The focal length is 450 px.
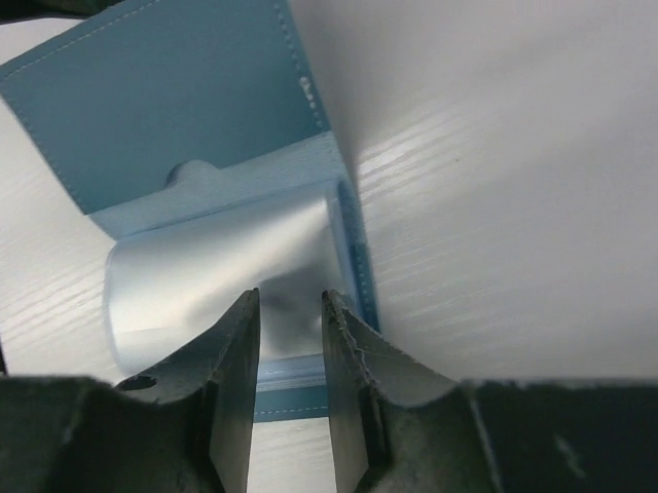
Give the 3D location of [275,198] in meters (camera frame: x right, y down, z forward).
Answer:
(-0.020, -0.017, 0.161)

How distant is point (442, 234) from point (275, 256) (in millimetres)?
58

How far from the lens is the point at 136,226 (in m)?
0.17

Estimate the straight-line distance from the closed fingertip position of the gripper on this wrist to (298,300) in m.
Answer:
0.009

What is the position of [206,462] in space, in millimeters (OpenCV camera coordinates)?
(-17, 30, 59)

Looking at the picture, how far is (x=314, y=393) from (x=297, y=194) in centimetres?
7.1

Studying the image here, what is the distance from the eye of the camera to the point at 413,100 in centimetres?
15.6

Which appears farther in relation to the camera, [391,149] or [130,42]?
[391,149]

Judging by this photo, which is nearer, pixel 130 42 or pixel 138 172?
pixel 130 42

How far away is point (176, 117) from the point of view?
14.5 centimetres

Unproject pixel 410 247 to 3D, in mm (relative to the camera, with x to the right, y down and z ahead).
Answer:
(28, 0, 155)

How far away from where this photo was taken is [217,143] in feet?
0.49

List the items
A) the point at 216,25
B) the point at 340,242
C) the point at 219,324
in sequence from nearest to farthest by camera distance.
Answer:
the point at 219,324, the point at 216,25, the point at 340,242

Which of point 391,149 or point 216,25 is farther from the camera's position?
point 391,149

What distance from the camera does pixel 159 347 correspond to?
16.5cm

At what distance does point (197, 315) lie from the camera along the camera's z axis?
16.2cm

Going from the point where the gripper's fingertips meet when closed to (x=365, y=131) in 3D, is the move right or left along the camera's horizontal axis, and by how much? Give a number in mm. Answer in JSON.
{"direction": "right", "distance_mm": 26}

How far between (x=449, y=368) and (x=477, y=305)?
2.3 centimetres

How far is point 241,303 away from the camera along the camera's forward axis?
12.6cm

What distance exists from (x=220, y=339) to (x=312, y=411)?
0.250 feet

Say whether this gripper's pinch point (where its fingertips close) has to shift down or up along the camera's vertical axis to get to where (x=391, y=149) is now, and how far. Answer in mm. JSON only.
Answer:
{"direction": "up", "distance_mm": 51}

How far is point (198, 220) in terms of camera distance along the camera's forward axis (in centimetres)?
16.7

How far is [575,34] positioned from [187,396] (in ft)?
0.50

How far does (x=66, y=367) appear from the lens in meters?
0.20

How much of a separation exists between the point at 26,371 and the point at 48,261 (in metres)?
0.06

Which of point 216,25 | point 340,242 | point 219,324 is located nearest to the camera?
point 219,324

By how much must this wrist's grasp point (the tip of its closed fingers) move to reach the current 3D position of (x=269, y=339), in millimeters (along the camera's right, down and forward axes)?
(-8, 17, 12)
